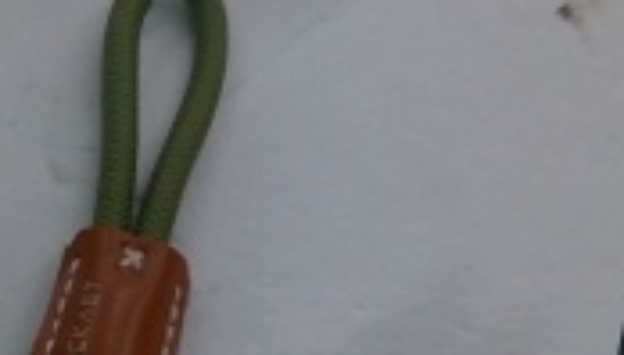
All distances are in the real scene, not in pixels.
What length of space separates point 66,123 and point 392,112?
0.070m

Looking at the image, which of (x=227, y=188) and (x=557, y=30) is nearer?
(x=227, y=188)

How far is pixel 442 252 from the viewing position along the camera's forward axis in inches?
6.41

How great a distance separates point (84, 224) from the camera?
14.7 cm

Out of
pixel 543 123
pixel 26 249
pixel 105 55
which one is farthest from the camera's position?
pixel 543 123

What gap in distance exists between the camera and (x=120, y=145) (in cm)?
15.2

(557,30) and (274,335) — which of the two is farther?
(557,30)

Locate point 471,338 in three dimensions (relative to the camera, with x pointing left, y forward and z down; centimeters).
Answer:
(-3.0, 15.5, 3.2)

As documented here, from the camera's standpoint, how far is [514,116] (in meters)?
0.184

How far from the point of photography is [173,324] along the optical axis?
0.433 ft

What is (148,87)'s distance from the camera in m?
0.166

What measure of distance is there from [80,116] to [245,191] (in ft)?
0.124

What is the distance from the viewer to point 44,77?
0.161 metres

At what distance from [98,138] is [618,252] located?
11.0cm

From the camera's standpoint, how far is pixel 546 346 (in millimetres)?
158

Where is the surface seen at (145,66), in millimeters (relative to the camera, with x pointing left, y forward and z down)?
(36, 168, -24)

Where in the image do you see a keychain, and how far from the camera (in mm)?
(120, 324), 125 mm

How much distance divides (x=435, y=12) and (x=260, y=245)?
0.075 metres
